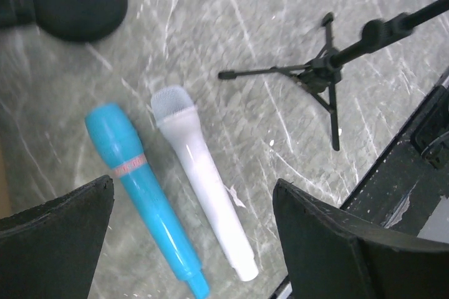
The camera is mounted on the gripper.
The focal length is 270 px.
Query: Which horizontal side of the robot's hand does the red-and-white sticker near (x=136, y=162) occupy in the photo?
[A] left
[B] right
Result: [A] left
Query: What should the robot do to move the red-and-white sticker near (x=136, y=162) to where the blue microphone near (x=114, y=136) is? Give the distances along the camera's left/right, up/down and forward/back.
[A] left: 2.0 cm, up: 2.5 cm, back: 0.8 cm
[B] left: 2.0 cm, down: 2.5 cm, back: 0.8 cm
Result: [A] left: 2.0 cm, up: 2.5 cm, back: 0.8 cm
